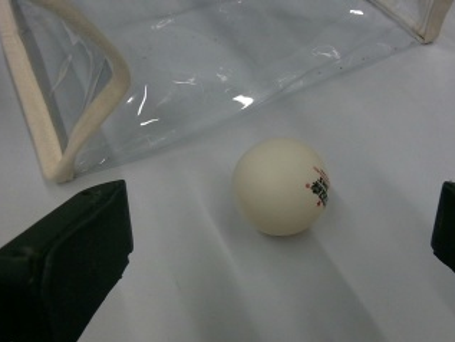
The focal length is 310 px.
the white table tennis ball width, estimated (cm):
3.5
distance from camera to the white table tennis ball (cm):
11.2
